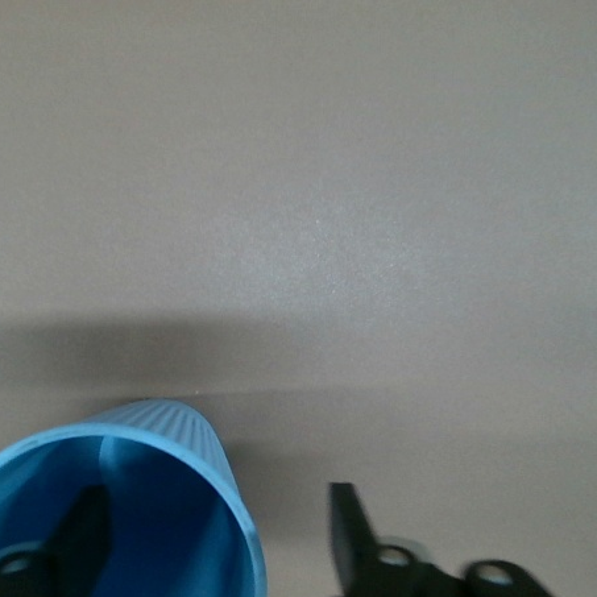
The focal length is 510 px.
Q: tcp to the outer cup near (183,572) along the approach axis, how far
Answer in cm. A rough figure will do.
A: 2
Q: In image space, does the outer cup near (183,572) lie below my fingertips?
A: yes
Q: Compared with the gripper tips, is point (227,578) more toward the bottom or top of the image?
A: bottom
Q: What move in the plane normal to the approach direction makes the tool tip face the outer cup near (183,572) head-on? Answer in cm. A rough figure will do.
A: left: 1, then down: 4
